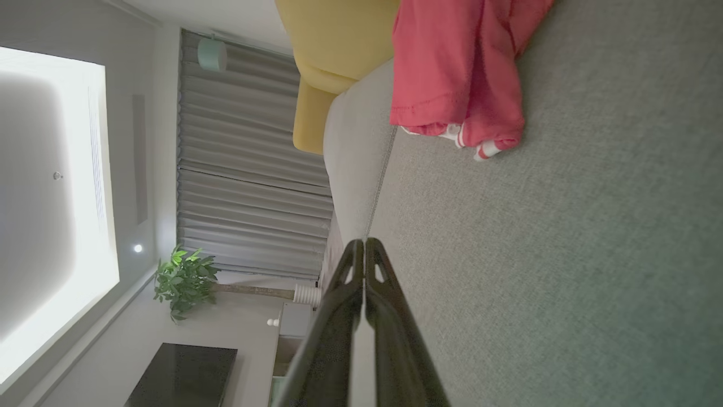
The distance from the camera to the garment @ column 458, row 74 is 0.16 m.
As far as I can tell, point column 156, row 40 is 2.94 m from the camera.
Looking at point column 554, row 76 and point column 161, row 247, the camera sits closer to point column 554, row 76.
Of the two, point column 204, row 194 and point column 221, row 359, the one nearest the camera is point column 221, row 359.
Looking through the camera, point column 208, row 236 is about 3.88 m away.
From the lens, point column 620, row 198 is about 0.11 m away.
